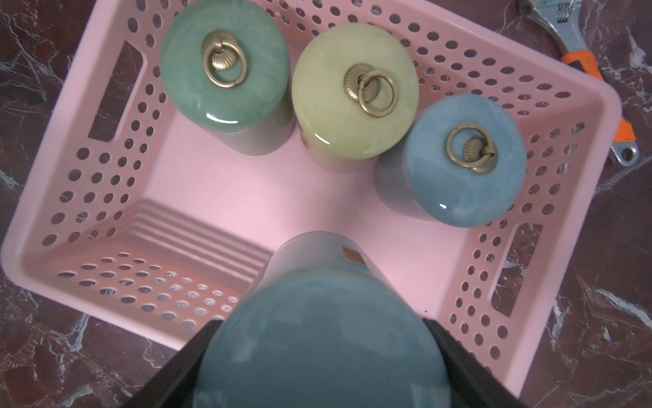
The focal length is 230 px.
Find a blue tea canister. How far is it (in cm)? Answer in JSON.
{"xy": [451, 174], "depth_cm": 13.8}
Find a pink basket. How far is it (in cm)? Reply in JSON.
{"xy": [157, 268], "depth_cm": 20.7}
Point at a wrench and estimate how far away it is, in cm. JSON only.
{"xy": [555, 14], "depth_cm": 22.7}
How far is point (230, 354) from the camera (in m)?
0.07
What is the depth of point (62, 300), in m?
0.14
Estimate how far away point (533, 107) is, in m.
0.19
